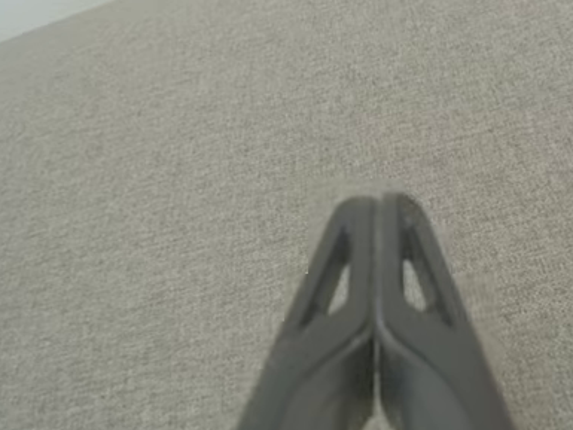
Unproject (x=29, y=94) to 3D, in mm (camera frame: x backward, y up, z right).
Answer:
(-363, 57, -119)

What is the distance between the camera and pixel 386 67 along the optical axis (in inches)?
10.20

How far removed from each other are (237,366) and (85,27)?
278mm

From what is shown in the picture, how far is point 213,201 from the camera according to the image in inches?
9.50

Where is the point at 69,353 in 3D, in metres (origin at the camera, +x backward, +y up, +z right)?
(-0.219, -0.039, -0.060)

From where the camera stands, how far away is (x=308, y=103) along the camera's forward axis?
10.29 inches

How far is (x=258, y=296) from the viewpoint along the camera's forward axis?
0.205 metres

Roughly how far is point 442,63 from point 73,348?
148mm

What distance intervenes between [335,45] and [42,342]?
15.0cm

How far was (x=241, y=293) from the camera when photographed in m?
0.209

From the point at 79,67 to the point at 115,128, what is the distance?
0.260 feet

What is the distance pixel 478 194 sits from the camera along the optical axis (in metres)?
0.199

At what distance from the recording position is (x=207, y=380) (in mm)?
193

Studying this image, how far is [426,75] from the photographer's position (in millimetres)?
247

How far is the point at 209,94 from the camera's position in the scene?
0.965 ft

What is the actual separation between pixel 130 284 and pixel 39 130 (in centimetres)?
12.7

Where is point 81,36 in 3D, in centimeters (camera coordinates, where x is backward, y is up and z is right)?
(-40.6, 9.5, -10.7)
